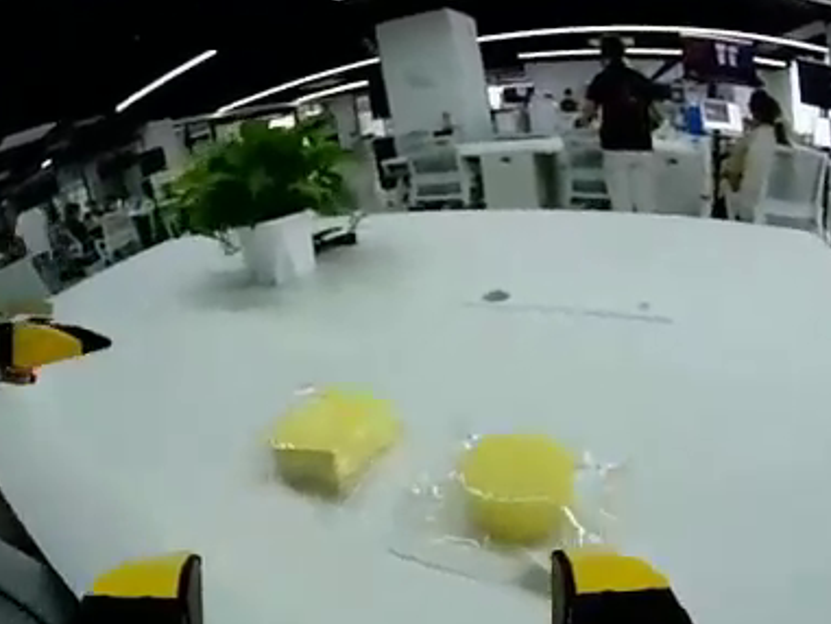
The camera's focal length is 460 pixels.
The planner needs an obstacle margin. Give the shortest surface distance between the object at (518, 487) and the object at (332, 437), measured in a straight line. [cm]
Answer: 9.0 cm.
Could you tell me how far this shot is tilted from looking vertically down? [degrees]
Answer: 67 deg.
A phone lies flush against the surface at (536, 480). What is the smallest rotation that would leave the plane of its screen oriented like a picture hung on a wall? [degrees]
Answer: 85 deg.
